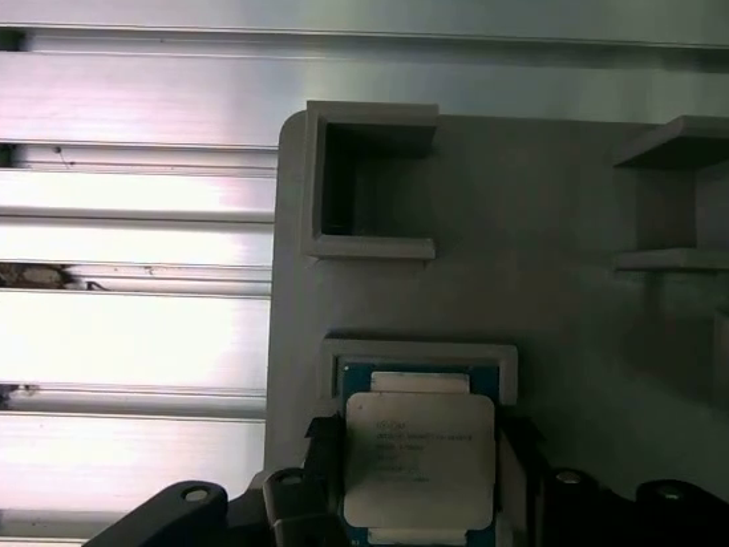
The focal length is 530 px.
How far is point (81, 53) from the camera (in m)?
0.176
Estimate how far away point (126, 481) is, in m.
0.169
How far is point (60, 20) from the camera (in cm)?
17.7
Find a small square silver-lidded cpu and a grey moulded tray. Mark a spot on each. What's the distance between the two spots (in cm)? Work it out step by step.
Small square silver-lidded cpu: at (420, 470), depth ≈ 14.3 cm
Grey moulded tray: at (724, 182), depth ≈ 15.3 cm
Gap in the image plane ≈ 12.0 cm
Depth gap = 15.3 − 14.3 = 1.0 cm
Total distance = √(gap in the image plane² + depth gap²) = √(12.0² + 1.0²) = 12.0 cm
